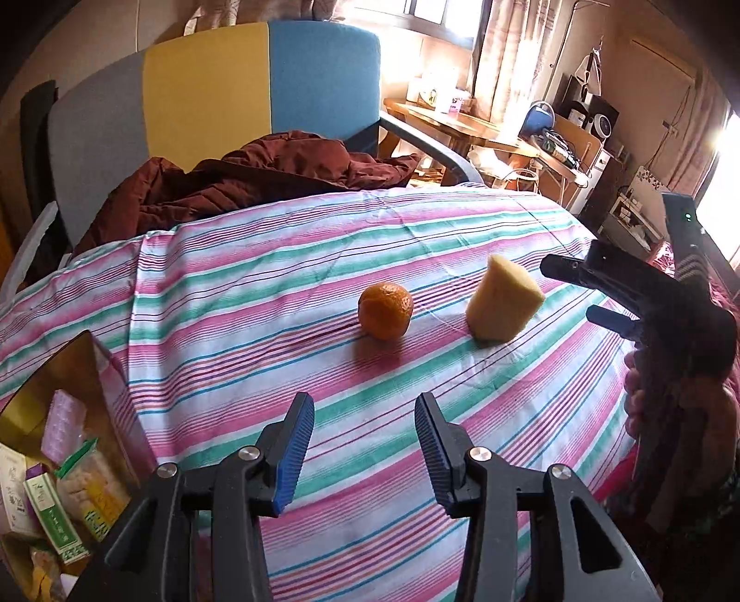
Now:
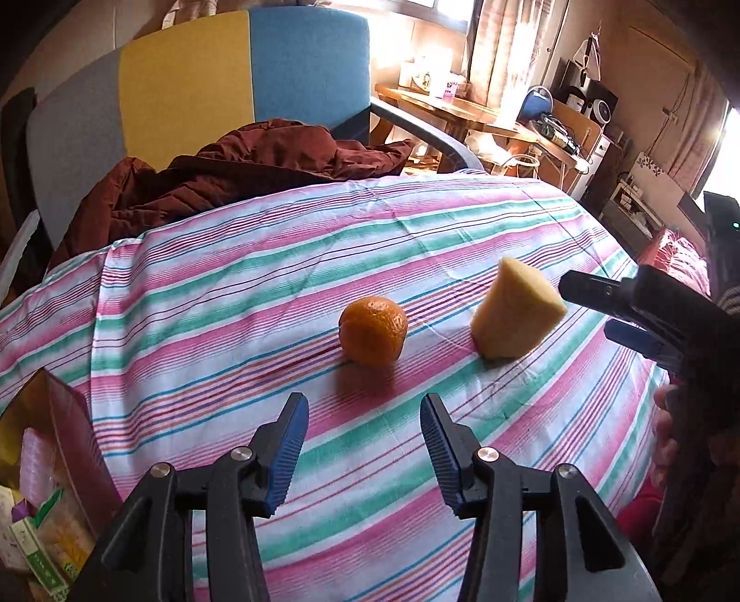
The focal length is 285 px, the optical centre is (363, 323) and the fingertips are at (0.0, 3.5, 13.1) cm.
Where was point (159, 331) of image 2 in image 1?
[198, 307]
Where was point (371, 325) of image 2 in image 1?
[384, 303]
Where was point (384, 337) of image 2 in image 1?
[395, 313]
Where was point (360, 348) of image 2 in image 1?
[375, 322]
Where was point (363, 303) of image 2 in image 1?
[378, 286]
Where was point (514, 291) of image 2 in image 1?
[502, 284]
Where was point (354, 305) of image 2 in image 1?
[371, 287]
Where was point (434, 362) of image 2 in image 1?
[434, 340]
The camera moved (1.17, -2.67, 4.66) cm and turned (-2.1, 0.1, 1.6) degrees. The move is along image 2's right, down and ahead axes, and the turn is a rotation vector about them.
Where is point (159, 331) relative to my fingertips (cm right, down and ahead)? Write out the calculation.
In image 1: (198, 307)
Lens distortion: too large to triangulate
Estimated depth ≈ 19.4 cm
Right of the camera ≈ -17.1 cm
Down from the camera ≈ 0.7 cm
Offset = (right, down, depth) - fingertips = (-17.1, 0.7, 19.4) - (0.0, 3.5, 13.1) = (-17.1, -2.8, 6.3) cm
Between the fingers? no
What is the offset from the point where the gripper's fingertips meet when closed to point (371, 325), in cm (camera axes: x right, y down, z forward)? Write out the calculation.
In image 1: (384, 303)
Lens distortion: small
Without the rotation = (384, 303) rotated by (2.1, -0.1, -1.6) degrees = (383, 292)
Shift in y = 292 - 325 = -33 px
Pixels from centre = 292 - 323 = -31 px
Depth = (focal length * move down - pixels from centre * move ahead) / shift = (285 * (-2.67) - (-31) * 4.66) / (-33) = (-760.95 - (-144.46)) / (-33) = -616.49 / (-33) = 18.7 cm
Right of the camera = (x - centre x) * depth / focal length = (371 - 363) * 18.7 / 285 = 0.5 cm
Down from the camera = (y - centre y) * depth / focal length = (325 - 323) * 18.7 / 285 = 0.1 cm
Offset = (right, down, depth) - fingertips = (0.5, 0.1, 18.7) - (0.0, 3.5, 13.1) = (0.5, -3.4, 5.6) cm
Between the fingers? no
